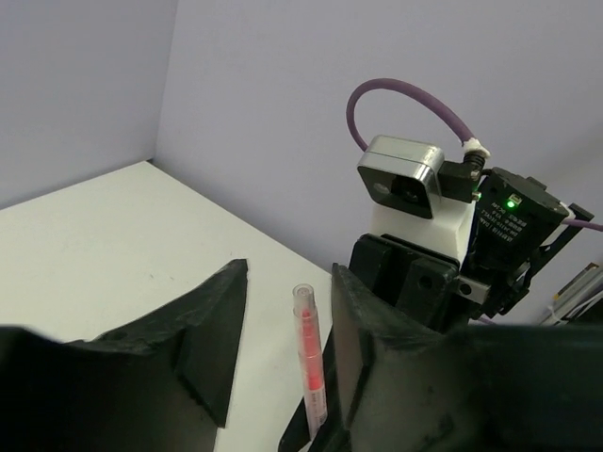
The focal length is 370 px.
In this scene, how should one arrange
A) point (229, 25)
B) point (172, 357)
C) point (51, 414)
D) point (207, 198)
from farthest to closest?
point (207, 198)
point (229, 25)
point (172, 357)
point (51, 414)

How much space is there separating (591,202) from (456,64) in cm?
33.3

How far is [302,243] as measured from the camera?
3.004ft

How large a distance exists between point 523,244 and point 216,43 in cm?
76.5

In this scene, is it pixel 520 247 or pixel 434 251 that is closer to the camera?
pixel 434 251

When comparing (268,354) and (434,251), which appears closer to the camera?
(434,251)

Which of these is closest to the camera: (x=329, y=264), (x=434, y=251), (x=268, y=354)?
(x=434, y=251)

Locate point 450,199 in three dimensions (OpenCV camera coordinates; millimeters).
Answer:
(82, -17, 203)

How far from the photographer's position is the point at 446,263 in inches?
7.99

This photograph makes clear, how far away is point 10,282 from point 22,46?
36.6cm

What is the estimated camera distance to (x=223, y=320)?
0.106 m

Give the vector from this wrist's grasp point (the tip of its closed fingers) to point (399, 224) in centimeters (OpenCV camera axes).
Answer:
(6.5, -2.0, 7.2)

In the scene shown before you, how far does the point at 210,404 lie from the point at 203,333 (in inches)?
0.83

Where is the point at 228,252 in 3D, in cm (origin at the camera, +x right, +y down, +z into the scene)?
(-15.8, 5.0, 80.1)

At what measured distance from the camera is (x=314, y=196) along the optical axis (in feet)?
2.791

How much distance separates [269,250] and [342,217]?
18.4cm

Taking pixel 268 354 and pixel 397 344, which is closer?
pixel 397 344

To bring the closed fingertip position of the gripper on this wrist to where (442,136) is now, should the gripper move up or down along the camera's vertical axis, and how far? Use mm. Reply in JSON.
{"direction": "up", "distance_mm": 191}

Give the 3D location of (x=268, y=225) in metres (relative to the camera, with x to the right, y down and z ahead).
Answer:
(-0.084, -0.010, 0.937)

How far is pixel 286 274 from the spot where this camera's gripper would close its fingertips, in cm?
67.0

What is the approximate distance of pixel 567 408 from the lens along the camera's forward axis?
0.098ft

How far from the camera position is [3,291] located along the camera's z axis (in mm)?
554

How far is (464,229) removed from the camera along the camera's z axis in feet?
0.685

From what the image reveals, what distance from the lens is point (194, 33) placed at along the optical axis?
0.806 m

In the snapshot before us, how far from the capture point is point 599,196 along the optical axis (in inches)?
24.53

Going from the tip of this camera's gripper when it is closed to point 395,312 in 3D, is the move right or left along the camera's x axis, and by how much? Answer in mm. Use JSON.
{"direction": "right", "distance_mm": 30}
